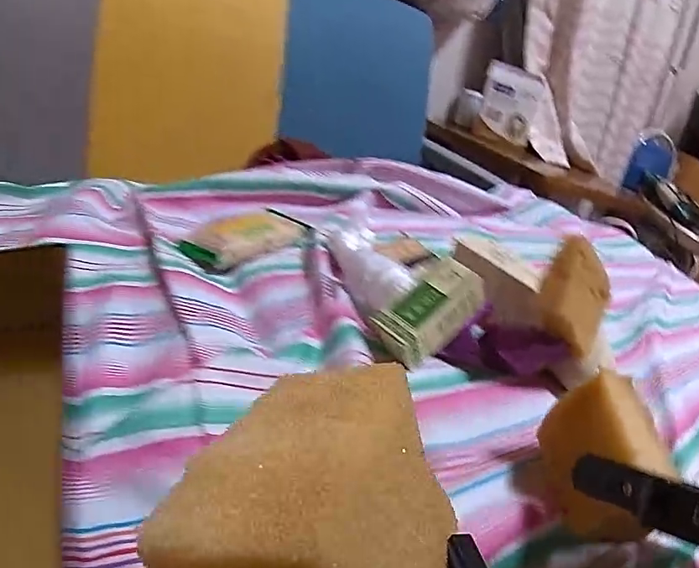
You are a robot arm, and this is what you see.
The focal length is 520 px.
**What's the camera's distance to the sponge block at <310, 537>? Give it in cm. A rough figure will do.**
7

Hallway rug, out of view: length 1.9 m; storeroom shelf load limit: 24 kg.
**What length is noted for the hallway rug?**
1.9 m

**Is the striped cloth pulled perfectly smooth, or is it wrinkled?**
It's wrinkled, with several visible creases and folds.

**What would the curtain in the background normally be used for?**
A curtain is normally used to cover a window or opening for privacy and to block light.

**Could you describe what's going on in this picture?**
A surface covered in a striped pink, green and white cloth holds a few small boxes and packages, with tan, spongy-looking pieces and dark gripper parts in the foreground. Behind it is a panel in grey, yellow and blue, and to the right is a cluttered wooden surface near a pale patterned curtain.

